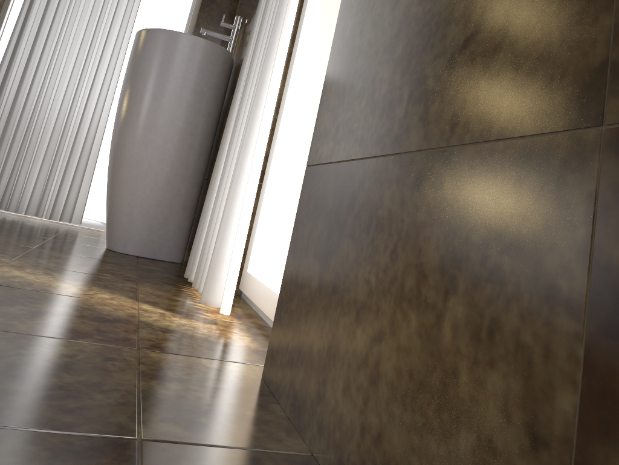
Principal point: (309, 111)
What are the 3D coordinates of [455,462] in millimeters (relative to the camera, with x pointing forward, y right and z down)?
(388, 108, 259)

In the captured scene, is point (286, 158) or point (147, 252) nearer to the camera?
point (286, 158)

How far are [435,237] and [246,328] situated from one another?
85 cm

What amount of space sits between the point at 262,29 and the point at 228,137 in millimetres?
343

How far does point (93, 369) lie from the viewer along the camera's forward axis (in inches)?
28.9

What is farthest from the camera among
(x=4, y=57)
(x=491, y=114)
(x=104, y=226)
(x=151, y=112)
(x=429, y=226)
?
(x=104, y=226)

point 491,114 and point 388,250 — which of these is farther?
point 388,250

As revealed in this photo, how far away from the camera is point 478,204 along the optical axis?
0.44m

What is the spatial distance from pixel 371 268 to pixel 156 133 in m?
1.61

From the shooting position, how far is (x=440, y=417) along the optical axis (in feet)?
1.37

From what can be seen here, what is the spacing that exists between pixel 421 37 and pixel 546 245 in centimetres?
33

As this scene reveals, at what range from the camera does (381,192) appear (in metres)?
0.62

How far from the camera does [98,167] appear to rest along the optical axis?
198 inches

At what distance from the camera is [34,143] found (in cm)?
262

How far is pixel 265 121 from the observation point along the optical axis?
49.9 inches

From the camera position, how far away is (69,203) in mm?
2612

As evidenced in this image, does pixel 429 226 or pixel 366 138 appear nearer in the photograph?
pixel 429 226

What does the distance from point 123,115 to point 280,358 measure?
153cm

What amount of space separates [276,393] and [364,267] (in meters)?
0.31

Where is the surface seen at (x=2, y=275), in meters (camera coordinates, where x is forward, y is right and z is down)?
(1.20, -0.71, 0.38)

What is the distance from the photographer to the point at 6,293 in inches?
41.5

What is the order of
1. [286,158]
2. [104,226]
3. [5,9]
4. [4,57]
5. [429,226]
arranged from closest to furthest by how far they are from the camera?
[429,226]
[286,158]
[4,57]
[5,9]
[104,226]

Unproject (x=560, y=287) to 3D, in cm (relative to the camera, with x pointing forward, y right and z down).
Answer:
(34, 16, 11)
